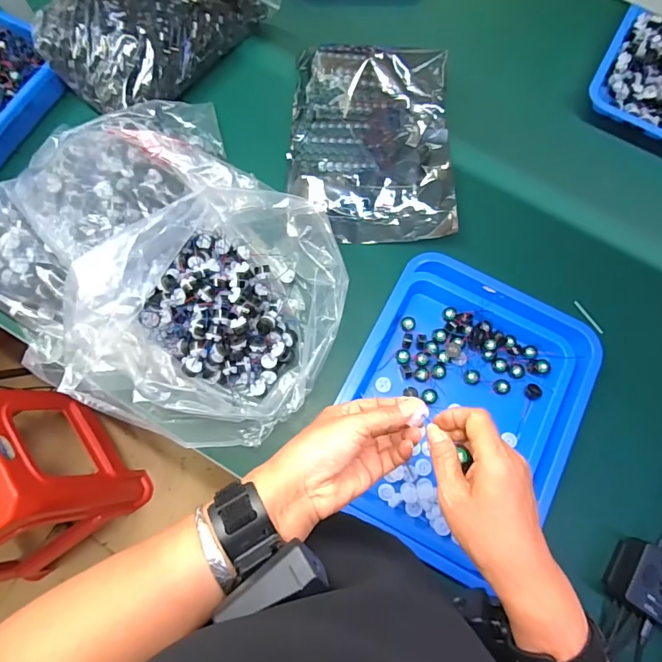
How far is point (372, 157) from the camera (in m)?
0.667
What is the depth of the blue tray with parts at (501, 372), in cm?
58.4
